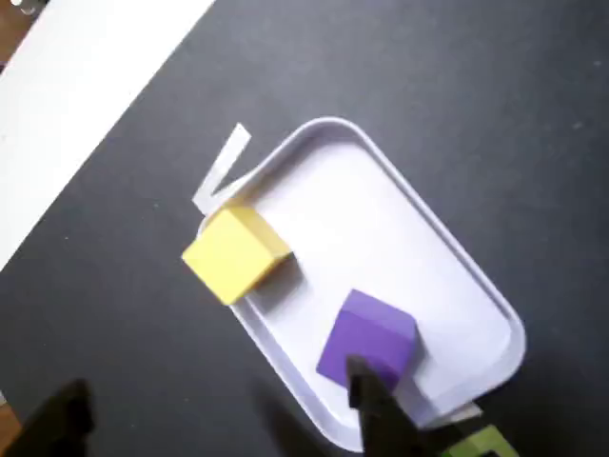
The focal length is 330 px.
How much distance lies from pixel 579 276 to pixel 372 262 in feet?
0.249

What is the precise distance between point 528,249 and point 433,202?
0.128 feet

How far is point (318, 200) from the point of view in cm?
14.2

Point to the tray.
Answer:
[400, 219]

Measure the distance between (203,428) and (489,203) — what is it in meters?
0.172

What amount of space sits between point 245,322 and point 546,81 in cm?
15.0

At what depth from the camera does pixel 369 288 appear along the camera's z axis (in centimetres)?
14.0

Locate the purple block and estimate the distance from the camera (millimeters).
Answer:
(371,338), 116 millimeters

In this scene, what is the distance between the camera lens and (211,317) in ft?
0.545

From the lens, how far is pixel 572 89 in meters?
0.117

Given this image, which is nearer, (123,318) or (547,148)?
(547,148)

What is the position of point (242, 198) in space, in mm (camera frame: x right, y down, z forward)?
(-27, -15, 147)

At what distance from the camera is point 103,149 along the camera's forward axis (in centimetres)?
17.0

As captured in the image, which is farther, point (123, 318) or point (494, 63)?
point (123, 318)

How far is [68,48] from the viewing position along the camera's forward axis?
6.69 inches

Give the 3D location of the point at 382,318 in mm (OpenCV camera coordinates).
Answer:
(29, 31, 119)

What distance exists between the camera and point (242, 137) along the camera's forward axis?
14.6 cm

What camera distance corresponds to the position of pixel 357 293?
0.446ft
